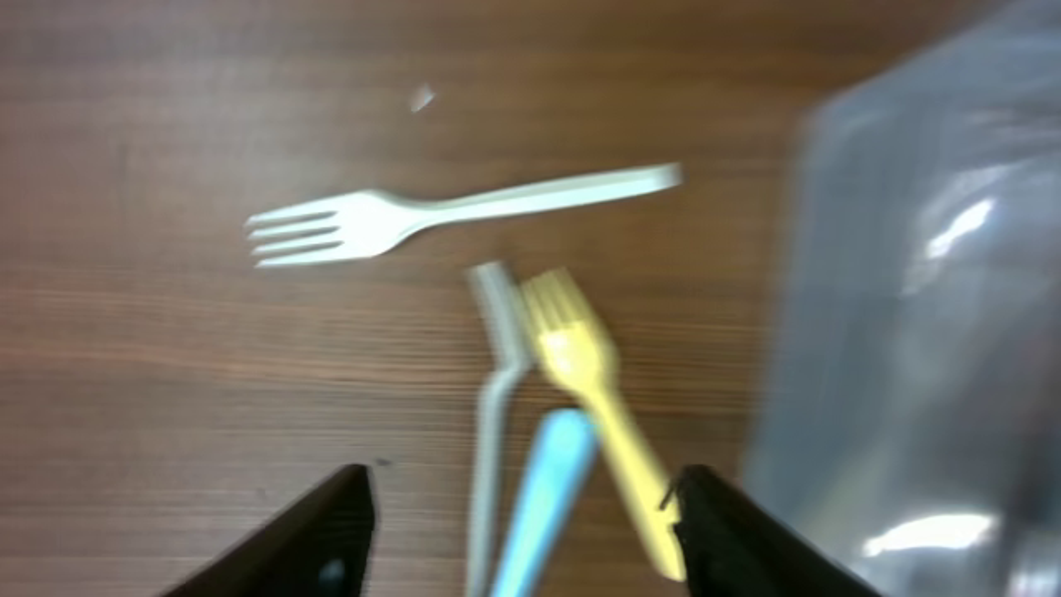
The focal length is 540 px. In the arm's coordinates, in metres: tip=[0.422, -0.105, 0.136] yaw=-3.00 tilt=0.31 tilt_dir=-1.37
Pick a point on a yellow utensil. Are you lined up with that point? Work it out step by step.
Yellow utensil: at (566, 330)
Spot straight below the gripper: (536, 329)
Error right in the picture ≈ 0.012 m
Error up in the picture ≈ -0.001 m
Picture right, in the arm's axes = (cos(yaw), sin(yaw)) = (cos(-3.00), sin(-3.00)) = (-0.990, -0.141)
Picture up, in the arm's axes = (-sin(yaw), cos(yaw)) = (0.141, -0.990)
Move = error right × picture right + error up × picture up = 0.012 × (-0.990, -0.141) + (-0.001) × (0.141, -0.990) = (-0.012, -0.001) m
New position = tip + move = (0.422, -0.105) + (-0.012, -0.001) = (0.410, -0.106) m
Distance to move = √((-0.012)² + (-0.001)²) = 0.012 m
Lined up (within 0.02 m)? 0.012 < 0.02, so yes
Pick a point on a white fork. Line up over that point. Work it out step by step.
White fork: at (352, 226)
Spot straight below the gripper: (536, 329)
Error right in the picture ≈ -0.081 m
Error up in the picture ≈ 0.044 m
Picture right, in the arm's axes = (cos(yaw), sin(yaw)) = (cos(-3.00), sin(-3.00)) = (-0.990, -0.141)
Picture up, in the arm's axes = (-sin(yaw), cos(yaw)) = (0.141, -0.990)
Move = error right × picture right + error up × picture up = -0.081 × (-0.990, -0.141) + 0.044 × (0.141, -0.990) = (0.086, -0.032) m
New position = tip + move = (0.422, -0.105) + (0.086, -0.032) = (0.508, -0.137) m
Distance to move = √(0.086² + (-0.032)²) = 0.092 m
Already lined up (within 0.02 m)? 0.092 ≥ 0.02, so no
